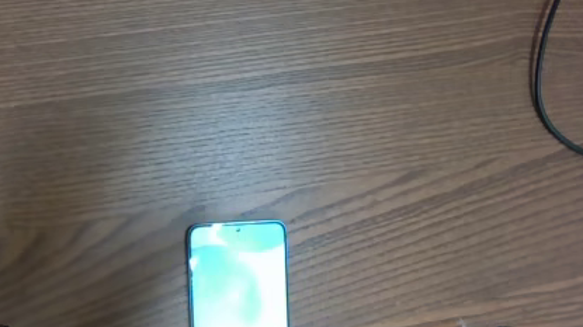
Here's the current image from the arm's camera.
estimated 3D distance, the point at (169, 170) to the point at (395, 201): 7.3 in.
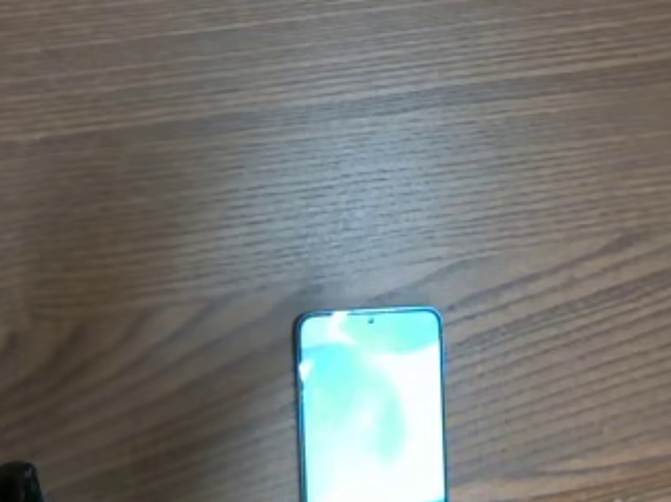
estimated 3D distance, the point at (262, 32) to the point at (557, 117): 6.5 in.
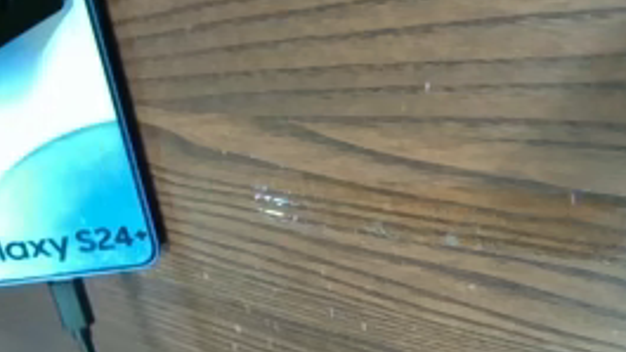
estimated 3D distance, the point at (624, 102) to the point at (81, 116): 7.2 in.
